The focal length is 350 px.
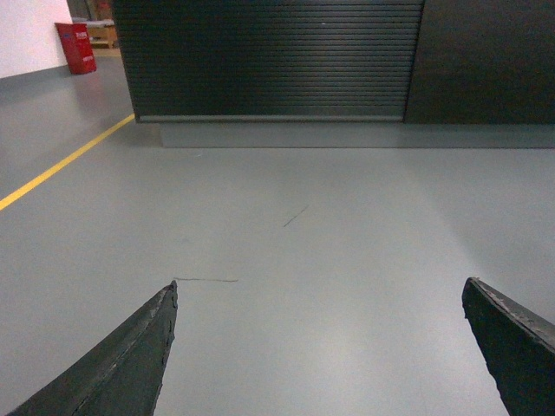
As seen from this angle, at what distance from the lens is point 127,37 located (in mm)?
1597

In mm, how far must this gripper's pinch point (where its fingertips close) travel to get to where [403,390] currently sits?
731

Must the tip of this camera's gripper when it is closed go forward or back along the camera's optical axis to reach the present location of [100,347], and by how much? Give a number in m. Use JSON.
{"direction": "back", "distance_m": 0.027}

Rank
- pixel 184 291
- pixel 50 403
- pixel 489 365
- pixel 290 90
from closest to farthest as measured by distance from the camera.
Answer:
1. pixel 50 403
2. pixel 489 365
3. pixel 184 291
4. pixel 290 90

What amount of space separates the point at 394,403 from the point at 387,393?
0.072ft

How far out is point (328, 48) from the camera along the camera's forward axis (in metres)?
1.597

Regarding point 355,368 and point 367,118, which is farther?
point 367,118

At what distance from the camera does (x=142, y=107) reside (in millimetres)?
1757

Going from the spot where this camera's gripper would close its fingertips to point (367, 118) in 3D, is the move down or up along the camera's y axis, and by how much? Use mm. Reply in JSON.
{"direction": "up", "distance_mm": 515}

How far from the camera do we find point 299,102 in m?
1.722

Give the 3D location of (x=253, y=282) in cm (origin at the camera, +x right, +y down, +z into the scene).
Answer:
(-8.7, 19.1, 97.7)

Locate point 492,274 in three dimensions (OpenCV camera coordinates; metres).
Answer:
(0.604, 0.172, 1.004)

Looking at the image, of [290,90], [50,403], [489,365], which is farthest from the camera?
[290,90]

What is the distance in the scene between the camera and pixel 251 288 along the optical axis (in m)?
0.960

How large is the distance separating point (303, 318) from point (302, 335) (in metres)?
0.053

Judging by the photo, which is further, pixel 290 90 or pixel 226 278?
pixel 290 90

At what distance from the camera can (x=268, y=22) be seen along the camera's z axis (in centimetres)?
155.0

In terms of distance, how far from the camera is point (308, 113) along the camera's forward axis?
174.8 centimetres

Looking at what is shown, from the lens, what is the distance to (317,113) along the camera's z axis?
5.729ft

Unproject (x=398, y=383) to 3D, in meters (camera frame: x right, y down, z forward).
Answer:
(0.238, 0.351, 0.720)

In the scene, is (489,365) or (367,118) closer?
(489,365)

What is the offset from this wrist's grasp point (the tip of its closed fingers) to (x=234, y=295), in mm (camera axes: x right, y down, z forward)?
(-143, 195, 832)

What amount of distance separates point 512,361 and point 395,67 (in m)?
1.778

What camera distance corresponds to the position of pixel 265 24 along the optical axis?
1.554 m

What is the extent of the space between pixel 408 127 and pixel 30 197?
5.870 ft

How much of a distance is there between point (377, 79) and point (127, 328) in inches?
70.25

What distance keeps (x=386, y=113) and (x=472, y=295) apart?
178.6 cm
